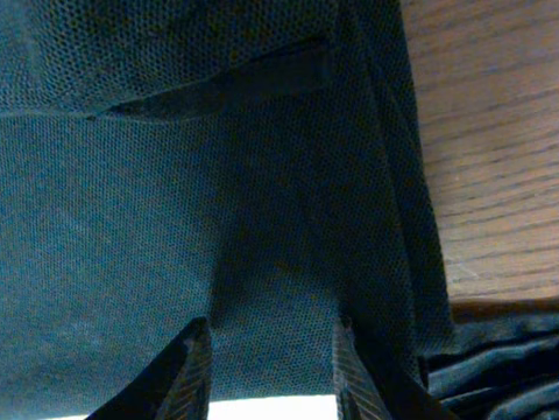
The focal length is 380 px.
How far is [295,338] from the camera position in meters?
0.10

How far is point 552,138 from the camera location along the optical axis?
8.4cm

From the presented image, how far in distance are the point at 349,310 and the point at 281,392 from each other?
35 millimetres

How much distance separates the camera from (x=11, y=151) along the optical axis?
94 mm

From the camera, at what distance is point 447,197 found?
0.300 feet

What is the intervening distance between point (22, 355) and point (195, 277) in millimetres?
70

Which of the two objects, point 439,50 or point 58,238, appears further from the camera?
point 58,238

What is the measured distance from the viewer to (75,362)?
0.392 ft

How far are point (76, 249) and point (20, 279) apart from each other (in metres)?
0.02

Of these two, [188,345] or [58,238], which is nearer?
[188,345]

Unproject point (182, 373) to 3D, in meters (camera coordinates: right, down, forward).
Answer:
(-0.017, 0.029, 0.067)

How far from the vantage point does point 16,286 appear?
0.11m

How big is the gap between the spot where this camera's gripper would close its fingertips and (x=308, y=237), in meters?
0.03

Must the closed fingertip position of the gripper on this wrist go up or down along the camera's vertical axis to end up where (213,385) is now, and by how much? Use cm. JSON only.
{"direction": "down", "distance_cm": 1.9}

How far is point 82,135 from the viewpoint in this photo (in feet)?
0.30

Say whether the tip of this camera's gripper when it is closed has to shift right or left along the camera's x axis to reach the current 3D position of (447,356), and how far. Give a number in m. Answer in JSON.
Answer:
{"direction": "right", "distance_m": 0.049}

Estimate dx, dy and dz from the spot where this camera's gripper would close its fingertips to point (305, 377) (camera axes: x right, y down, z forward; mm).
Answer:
(10, 14, 14)

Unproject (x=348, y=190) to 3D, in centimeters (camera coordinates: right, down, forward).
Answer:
(1.6, -0.5, 8.9)

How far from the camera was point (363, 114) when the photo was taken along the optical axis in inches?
3.26

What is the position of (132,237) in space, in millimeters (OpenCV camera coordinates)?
(-39, 7, 100)

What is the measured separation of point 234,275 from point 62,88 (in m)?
0.06

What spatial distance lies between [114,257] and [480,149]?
9.6 cm

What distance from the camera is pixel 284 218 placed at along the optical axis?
0.09 m

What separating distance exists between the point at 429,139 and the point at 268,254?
48 mm
